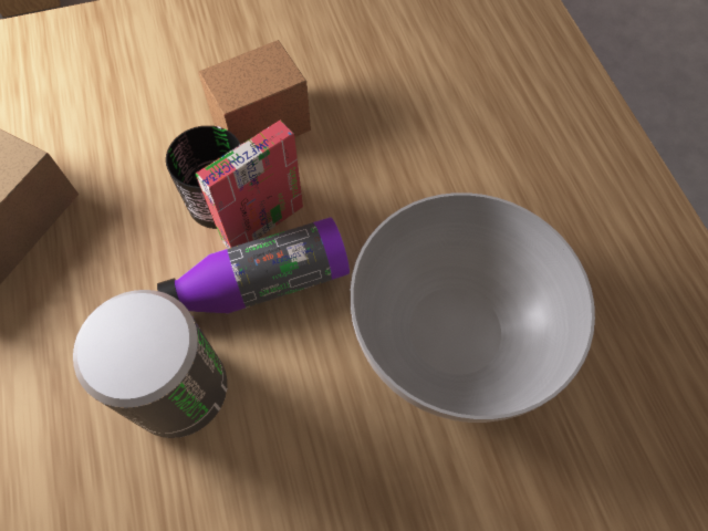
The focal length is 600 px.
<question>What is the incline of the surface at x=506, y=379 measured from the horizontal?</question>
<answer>39 degrees</answer>
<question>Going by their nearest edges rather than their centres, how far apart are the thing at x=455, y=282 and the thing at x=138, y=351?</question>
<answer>9.8 centimetres</answer>
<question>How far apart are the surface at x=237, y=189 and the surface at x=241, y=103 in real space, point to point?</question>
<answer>9.6 centimetres</answer>
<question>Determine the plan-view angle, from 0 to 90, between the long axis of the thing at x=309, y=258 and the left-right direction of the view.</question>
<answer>20 degrees</answer>
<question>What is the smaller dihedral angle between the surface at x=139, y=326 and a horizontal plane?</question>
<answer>0 degrees</answer>
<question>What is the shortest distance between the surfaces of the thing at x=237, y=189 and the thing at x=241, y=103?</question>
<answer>5.5 centimetres</answer>
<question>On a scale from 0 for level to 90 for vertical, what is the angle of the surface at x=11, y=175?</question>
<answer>0 degrees</answer>
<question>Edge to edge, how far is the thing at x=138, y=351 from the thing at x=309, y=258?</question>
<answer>1.2 centimetres</answer>
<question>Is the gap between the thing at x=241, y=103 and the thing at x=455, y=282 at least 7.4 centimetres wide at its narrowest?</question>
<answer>yes</answer>
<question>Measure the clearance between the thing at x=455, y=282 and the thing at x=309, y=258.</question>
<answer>1.8 centimetres</answer>
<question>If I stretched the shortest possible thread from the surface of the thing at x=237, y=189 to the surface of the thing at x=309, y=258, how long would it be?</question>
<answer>0.9 centimetres</answer>
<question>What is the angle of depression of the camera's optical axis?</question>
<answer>64 degrees</answer>
